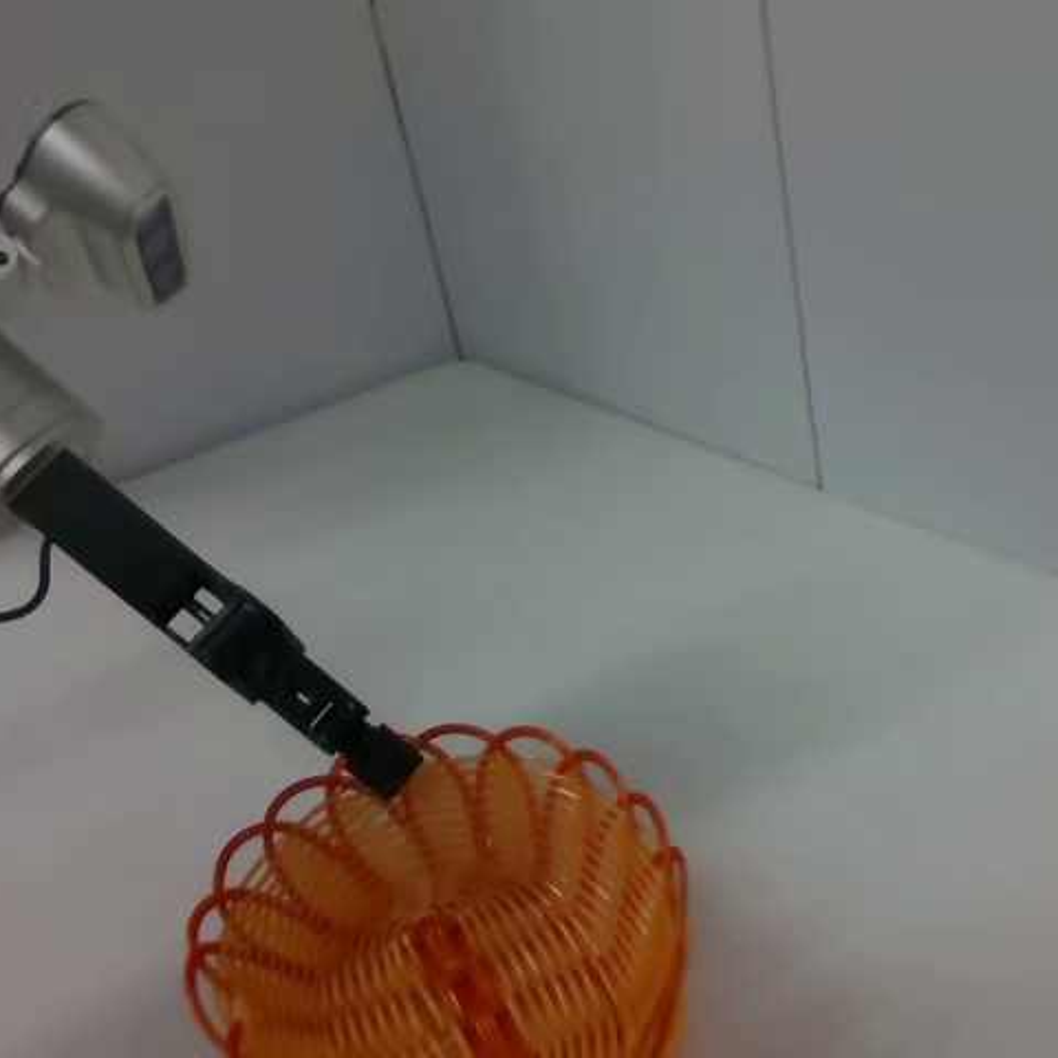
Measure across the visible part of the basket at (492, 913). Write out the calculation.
Real size ≈ 13.7 cm
Edges: (212, 891), (686, 891)
Size in pixels = 686 − 212 = 474 px
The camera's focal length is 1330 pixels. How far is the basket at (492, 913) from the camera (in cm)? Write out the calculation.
Depth = focal length × real size / size in pixels = 1330 × 13.7 / 474 = 38.4 cm
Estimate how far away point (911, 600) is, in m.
0.555
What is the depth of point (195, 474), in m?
0.860
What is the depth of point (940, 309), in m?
0.542
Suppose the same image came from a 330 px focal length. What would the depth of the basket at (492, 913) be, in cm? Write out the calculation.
Depth = focal length × real size / size in pixels = 330 × 13.7 / 474 = 9.5 cm
